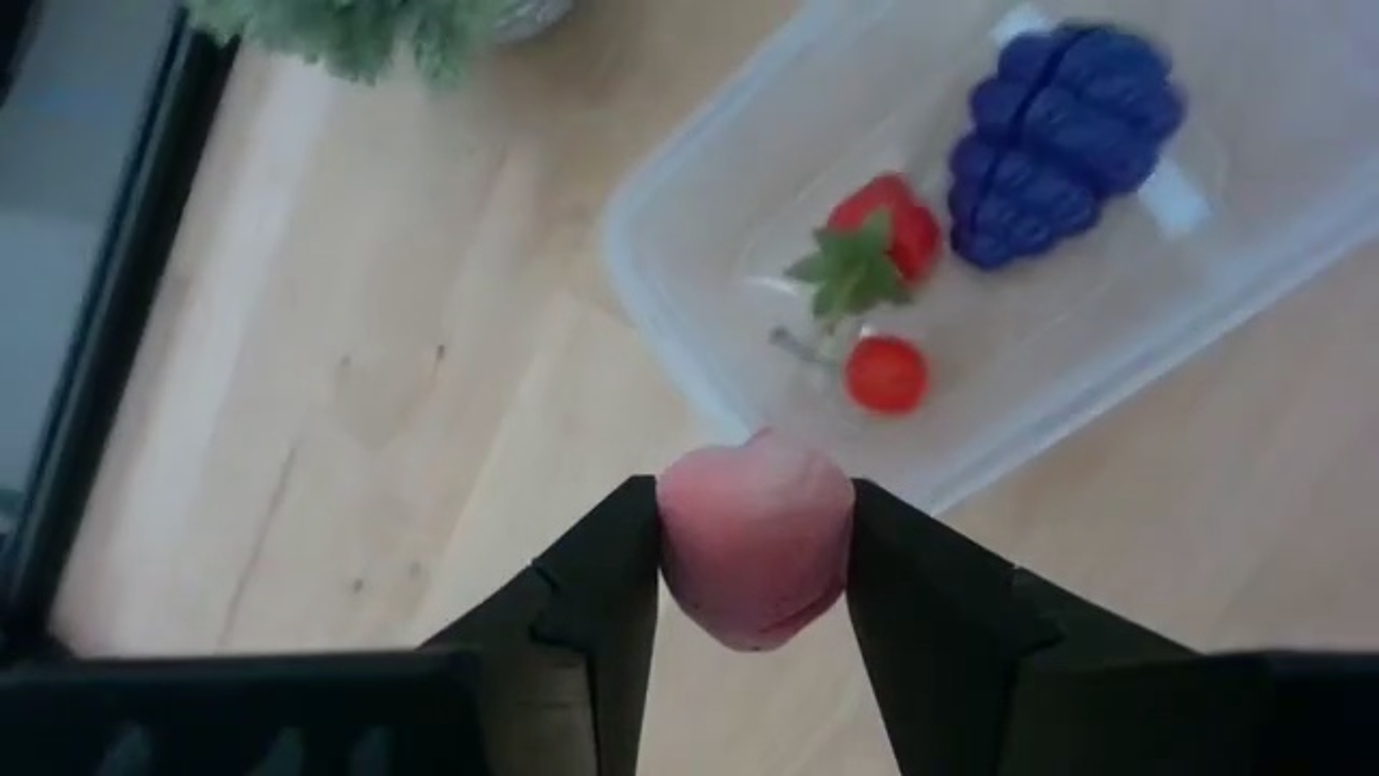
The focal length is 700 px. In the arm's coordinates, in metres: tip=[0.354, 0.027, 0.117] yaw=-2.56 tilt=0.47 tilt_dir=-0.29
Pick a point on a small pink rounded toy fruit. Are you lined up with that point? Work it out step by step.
Small pink rounded toy fruit: pixel (753, 535)
Going straight down, the gripper lands at: (759, 515)
Offset right in the picture ≈ 0.003 m
Offset up in the picture ≈ 0.001 m
Picture right, in the arm's axes = (cos(yaw), sin(yaw)) = (cos(-2.56), sin(-2.56)) = (-0.836, -0.549)
Picture up, in the arm's axes = (-sin(yaw), cos(yaw)) = (0.549, -0.836)
Move = offset right · picture right + offset up · picture up = 0.003 · (-0.836, -0.549) + 0.001 · (0.549, -0.836) = (-0.002, -0.002) m
New position = tip + move = (0.354, 0.027) + (-0.002, -0.002) = (0.352, 0.025) m
Length of the move = √((-0.002)² + (-0.002)²) = 0.003 m
Lined up (within 0.02 m)? 0.003 < 0.02, so yes
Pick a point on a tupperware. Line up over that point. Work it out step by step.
Tupperware: pixel (712, 305)
Going straight down, the gripper lands at: (759, 515)
Offset right in the picture ≈ -0.046 m
Offset up in the picture ≈ 0.052 m
Picture right, in the arm's axes = (cos(yaw), sin(yaw)) = (cos(-2.56), sin(-2.56)) = (-0.836, -0.549)
Picture up, in the arm's axes = (-sin(yaw), cos(yaw)) = (0.549, -0.836)
Move = offset right · picture right + offset up · picture up = -0.046 · (-0.836, -0.549) + 0.052 · (0.549, -0.836) = (0.067, -0.018) m
New position = tip + move = (0.354, 0.027) + (0.067, -0.018) = (0.421, 0.009) m
Length of the move = √(0.067² + (-0.018)²) = 0.069 m
Lined up before moving (within 0.02 m)? 0.069 ≥ 0.02, so no
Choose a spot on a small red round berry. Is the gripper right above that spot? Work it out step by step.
Small red round berry: pixel (884, 373)
Going straight down, the gripper lands at: (759, 515)
Offset right in the picture ≈ 0.013 m
Offset up in the picture ≈ 0.026 m
Picture right, in the arm's axes = (cos(yaw), sin(yaw)) = (cos(-2.56), sin(-2.56)) = (-0.836, -0.549)
Picture up, in the arm's axes = (-sin(yaw), cos(yaw)) = (0.549, -0.836)
Move = offset right · picture right + offset up · picture up = 0.013 · (-0.836, -0.549) + 0.026 · (0.549, -0.836) = (0.003, -0.029) m
New position = tip + move = (0.354, 0.027) + (0.003, -0.029) = (0.357, -0.002) m
Length of the move = √(0.003² + (-0.029)²) = 0.029 m
Lined up (within 0.02 m)? 0.029 ≥ 0.02, so no
